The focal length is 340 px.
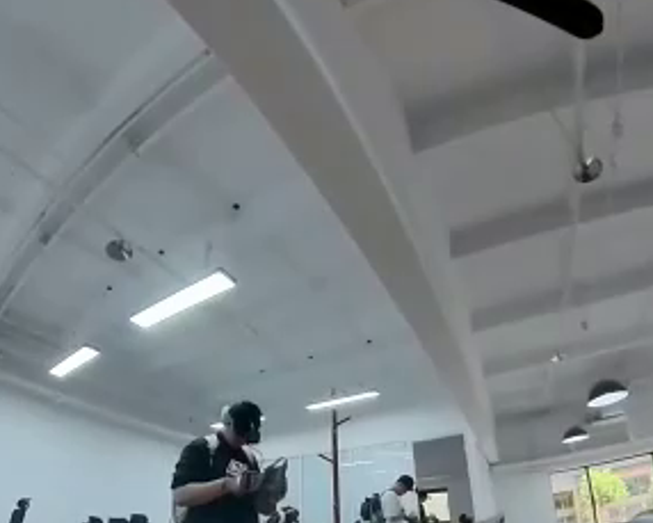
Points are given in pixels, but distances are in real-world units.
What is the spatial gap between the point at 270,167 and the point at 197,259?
1.299m

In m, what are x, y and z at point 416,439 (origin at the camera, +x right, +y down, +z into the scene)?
(1.475, 2.786, 4.877)

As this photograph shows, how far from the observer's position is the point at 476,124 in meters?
2.443

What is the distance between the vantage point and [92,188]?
2509 millimetres

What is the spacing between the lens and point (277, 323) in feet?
14.529

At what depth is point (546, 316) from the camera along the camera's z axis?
4266mm

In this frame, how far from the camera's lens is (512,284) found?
3.987m

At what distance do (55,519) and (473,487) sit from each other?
644.2 cm

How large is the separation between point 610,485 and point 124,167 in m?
8.423

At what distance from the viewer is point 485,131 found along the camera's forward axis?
8.270 ft

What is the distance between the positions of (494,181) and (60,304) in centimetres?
490.6

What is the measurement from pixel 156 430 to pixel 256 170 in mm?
5161

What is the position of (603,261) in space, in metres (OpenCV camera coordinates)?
(3.282, -0.220, 3.568)

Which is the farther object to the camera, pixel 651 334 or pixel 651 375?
pixel 651 375

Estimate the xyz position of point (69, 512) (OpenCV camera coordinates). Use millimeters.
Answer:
(-4029, 3421, 3556)

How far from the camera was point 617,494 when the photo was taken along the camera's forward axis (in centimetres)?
416.5

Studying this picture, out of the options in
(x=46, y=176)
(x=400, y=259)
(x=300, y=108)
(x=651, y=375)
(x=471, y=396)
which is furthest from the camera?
(x=651, y=375)

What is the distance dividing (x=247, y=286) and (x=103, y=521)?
4.532 meters

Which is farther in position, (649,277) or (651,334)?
(651,334)

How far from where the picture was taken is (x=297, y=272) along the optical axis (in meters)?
3.734

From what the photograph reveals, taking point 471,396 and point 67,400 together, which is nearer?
point 471,396

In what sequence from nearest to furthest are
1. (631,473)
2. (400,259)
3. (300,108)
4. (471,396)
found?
(300,108)
(400,259)
(471,396)
(631,473)

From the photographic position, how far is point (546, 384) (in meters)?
5.369
